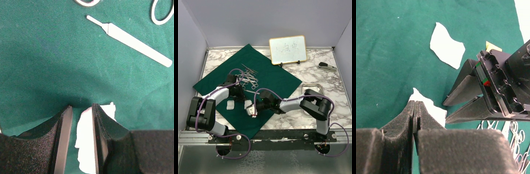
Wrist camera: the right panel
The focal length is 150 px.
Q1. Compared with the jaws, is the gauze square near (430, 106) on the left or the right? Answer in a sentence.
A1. To line up with the gauze square near (430, 106), the gripper must shift right.

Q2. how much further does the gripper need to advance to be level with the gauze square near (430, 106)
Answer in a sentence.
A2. The along-axis distance from the fingertips to the gauze square near (430, 106) works out to 1.0 inches.

